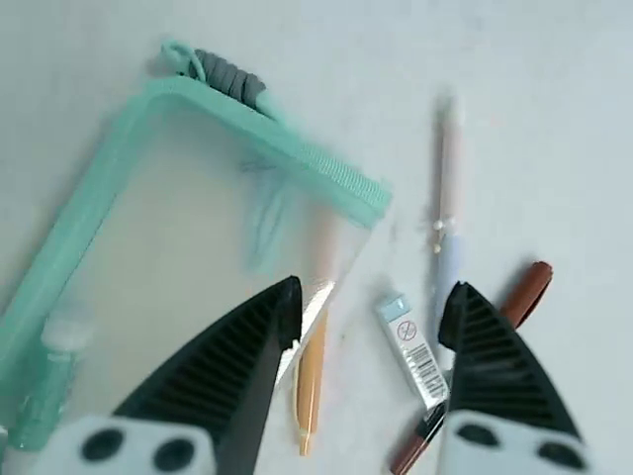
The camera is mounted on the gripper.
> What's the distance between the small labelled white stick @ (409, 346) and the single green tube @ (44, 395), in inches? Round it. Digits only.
7
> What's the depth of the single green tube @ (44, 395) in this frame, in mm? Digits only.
214
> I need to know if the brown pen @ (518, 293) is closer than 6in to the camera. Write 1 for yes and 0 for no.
0
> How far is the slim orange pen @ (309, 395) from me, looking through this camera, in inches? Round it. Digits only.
9
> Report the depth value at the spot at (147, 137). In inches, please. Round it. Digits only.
9
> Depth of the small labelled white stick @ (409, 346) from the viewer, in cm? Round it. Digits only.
23
